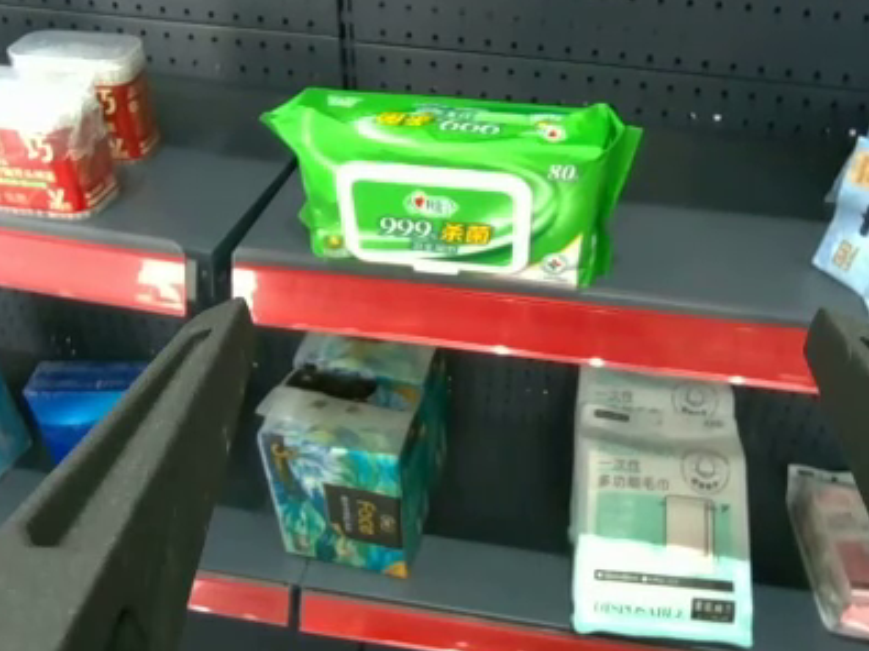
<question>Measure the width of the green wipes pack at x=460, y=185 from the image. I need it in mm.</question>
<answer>103</answer>
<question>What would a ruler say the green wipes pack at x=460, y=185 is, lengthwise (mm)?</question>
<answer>185</answer>
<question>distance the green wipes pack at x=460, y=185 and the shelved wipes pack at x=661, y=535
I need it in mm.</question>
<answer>446</answer>
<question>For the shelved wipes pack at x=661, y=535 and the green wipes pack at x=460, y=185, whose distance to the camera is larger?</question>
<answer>shelved wipes pack</answer>
